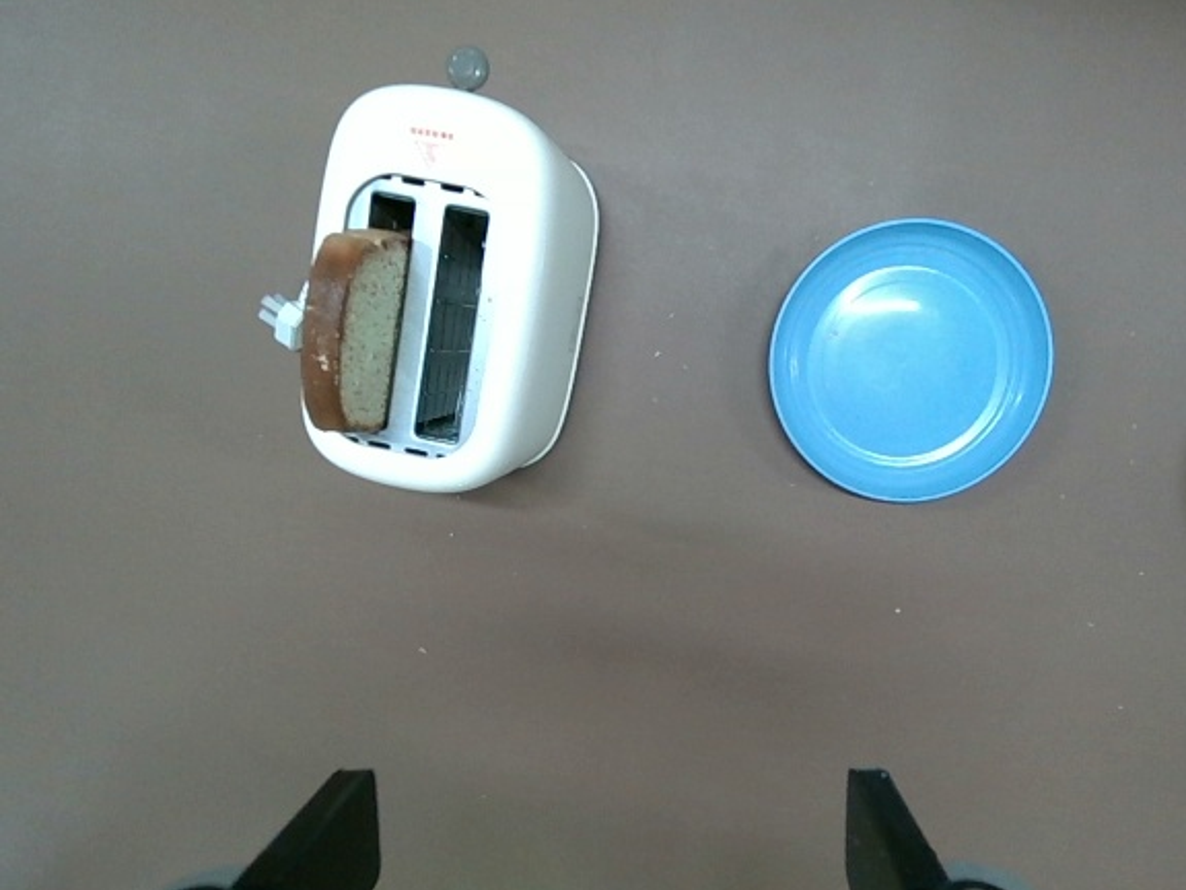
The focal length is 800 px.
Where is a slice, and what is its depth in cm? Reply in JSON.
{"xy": [359, 275], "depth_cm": 38.4}
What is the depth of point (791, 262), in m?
0.576
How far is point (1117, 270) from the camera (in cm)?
56.3
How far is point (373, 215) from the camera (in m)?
0.438
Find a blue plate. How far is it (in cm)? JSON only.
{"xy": [913, 336], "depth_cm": 57.2}
